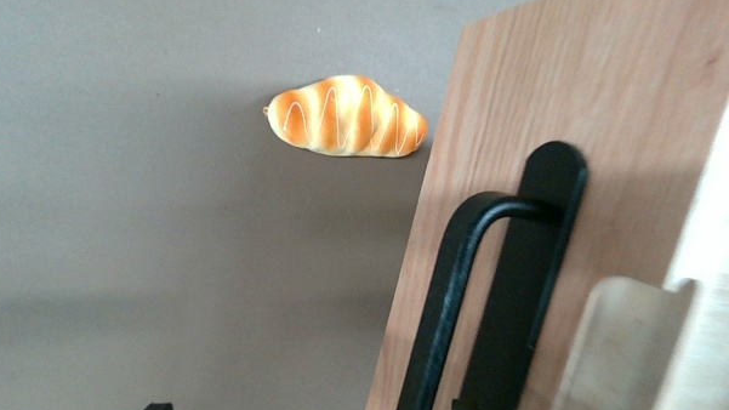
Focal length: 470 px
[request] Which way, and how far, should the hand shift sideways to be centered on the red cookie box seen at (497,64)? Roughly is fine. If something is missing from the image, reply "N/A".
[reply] N/A
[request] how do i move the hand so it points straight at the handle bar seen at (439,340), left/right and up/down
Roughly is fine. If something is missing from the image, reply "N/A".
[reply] 4 centimeters right / 2 centimeters up.
